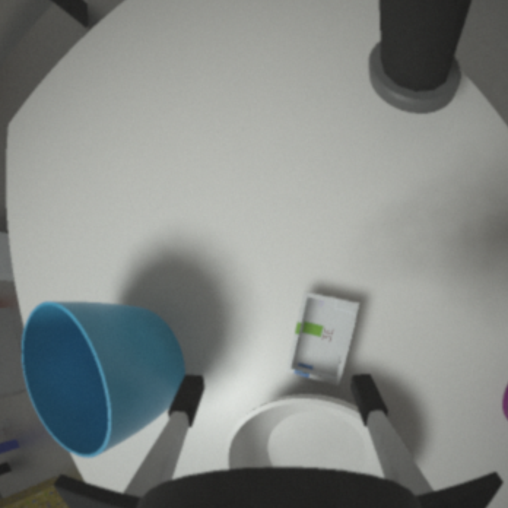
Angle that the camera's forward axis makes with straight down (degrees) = 22°
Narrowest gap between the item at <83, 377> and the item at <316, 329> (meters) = 0.105 m
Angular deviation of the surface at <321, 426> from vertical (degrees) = 90°
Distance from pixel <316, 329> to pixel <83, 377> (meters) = 0.261 m
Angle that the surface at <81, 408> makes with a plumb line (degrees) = 3°
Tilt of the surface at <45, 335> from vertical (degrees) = 2°
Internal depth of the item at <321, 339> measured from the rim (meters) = 0.012 m
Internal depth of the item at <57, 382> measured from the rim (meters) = 0.110 m
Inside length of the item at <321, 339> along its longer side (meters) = 0.061 m
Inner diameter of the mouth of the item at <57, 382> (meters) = 0.131 m
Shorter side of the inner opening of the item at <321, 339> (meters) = 0.038 m
